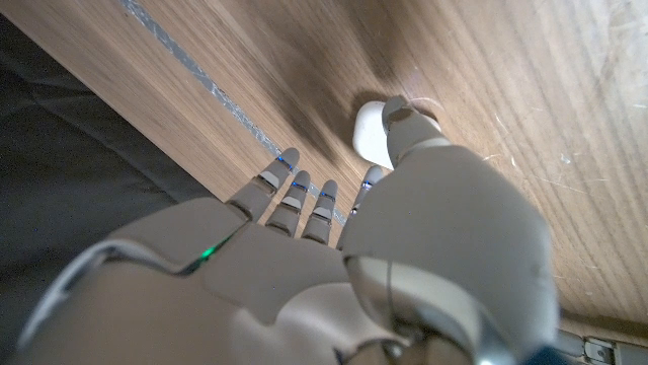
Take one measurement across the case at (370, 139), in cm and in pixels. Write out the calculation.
True size ≈ 4.0 cm
Endpoints: (366, 104), (373, 162)
Size in pixels = sqrt((373 - 366)^2 + (162 - 104)^2) = 58 px
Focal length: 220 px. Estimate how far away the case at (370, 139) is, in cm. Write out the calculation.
Distance from the camera = focal length * true size / size in pixels = 220 * 4.0 / 58 = 15.2 cm
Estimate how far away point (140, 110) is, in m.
0.34
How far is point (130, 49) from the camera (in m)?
0.25
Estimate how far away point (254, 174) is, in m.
0.32
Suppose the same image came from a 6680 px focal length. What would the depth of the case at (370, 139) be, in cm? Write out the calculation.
Distance from the camera = focal length * true size / size in pixels = 6680 * 4.0 / 58 = 460.7 cm
